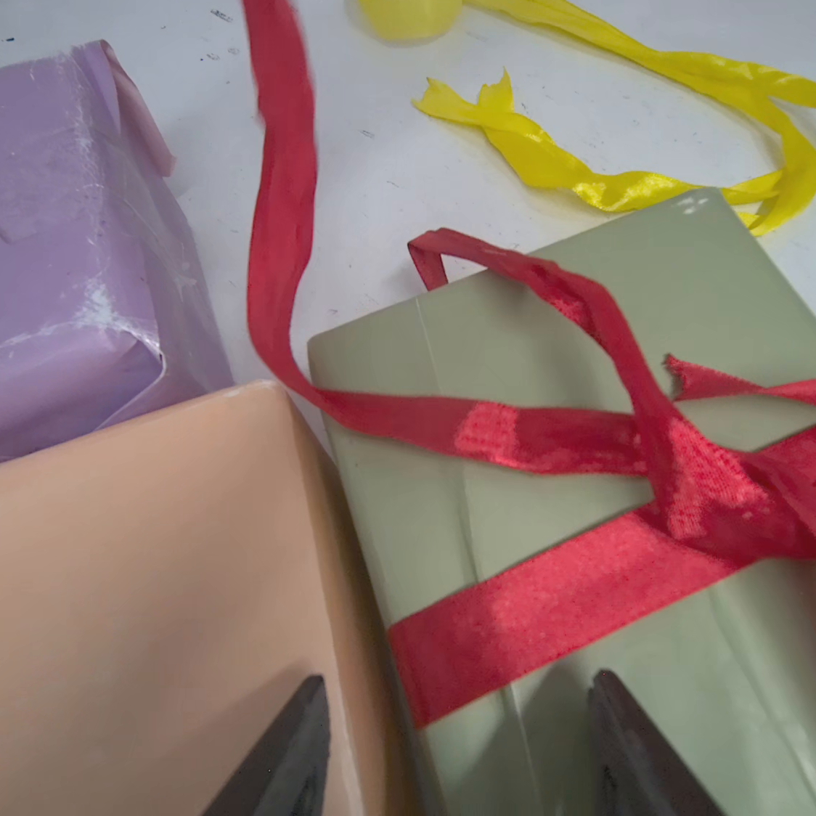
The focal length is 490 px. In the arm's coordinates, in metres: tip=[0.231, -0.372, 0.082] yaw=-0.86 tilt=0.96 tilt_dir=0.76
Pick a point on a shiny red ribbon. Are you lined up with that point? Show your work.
Shiny red ribbon: at (531, 605)
Going straight down, the gripper lands at: (423, 676)
Offset right in the picture ~ 0.022 m
Offset up in the picture ~ 0.012 m
Picture right, in the arm's axes = (cos(yaw), sin(yaw)) = (cos(-0.86), sin(-0.86)) = (0.652, -0.758)
Picture up, in the arm's axes = (-sin(yaw), cos(yaw)) = (0.758, 0.652)
Move = offset right * picture right + offset up * picture up = 0.022 * (0.652, -0.758) + 0.012 * (0.758, 0.652) = (0.023, -0.009) m
Goal = tip + move = (0.231, -0.372) + (0.023, -0.009) = (0.254, -0.381) m
Distance to move = sqrt(0.023**2 + (-0.009)**2) = 0.025 m
Lined up (within 0.02 m)? 0.025 >= 0.02, so no
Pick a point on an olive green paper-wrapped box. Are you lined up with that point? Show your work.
Olive green paper-wrapped box: at (525, 321)
Going straight down, the gripper lands at: (423, 676)
Offset right in the picture ~ 0.028 m
Offset up in the picture ~ 0.079 m
Picture right, in the arm's axes = (cos(yaw), sin(yaw)) = (cos(-0.86), sin(-0.86)) = (0.652, -0.758)
Picture up, in the arm's axes = (-sin(yaw), cos(yaw)) = (0.758, 0.652)
Move = offset right * picture right + offset up * picture up = 0.028 * (0.652, -0.758) + 0.079 * (0.758, 0.652) = (0.078, 0.030) m
Goal = tip + move = (0.231, -0.372) + (0.078, 0.030) = (0.309, -0.342) m
Distance to move = sqrt(0.078**2 + 0.030**2) = 0.084 m
Lined up (within 0.02 m)? 0.084 >= 0.02, so no
